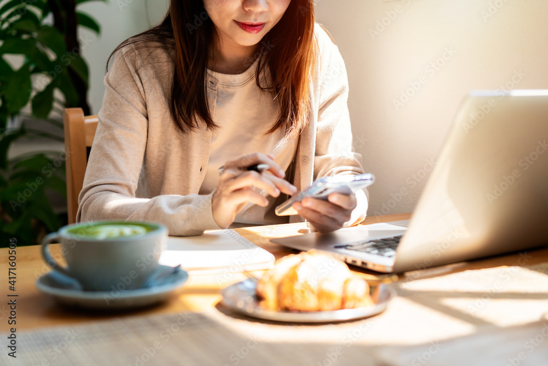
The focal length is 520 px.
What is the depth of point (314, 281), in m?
0.510
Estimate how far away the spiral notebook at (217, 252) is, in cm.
74.0
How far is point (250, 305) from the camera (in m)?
0.503
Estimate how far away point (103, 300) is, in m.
0.520
